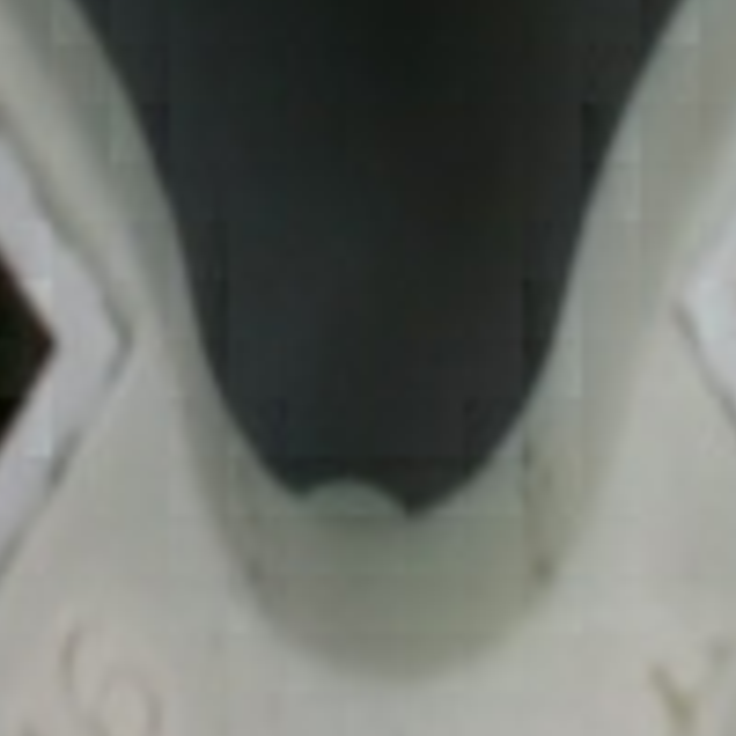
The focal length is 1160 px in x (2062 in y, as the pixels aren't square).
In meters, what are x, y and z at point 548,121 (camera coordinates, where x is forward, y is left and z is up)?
(0.136, -0.021, 0.016)

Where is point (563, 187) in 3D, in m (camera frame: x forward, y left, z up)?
(0.138, -0.023, 0.012)

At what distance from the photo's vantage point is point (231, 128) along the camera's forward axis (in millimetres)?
134

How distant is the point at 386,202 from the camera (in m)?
0.14

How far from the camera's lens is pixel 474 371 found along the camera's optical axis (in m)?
0.14

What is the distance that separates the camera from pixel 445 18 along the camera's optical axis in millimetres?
133

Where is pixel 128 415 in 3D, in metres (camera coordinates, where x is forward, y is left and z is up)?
(0.063, 0.013, -0.001)

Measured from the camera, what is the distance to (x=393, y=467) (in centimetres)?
14.4

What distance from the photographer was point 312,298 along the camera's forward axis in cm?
13.9

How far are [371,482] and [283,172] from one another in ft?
0.08

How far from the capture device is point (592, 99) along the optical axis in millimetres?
136

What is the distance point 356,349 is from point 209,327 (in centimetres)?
1.8

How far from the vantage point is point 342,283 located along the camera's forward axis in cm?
13.9

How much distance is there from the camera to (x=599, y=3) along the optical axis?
134mm
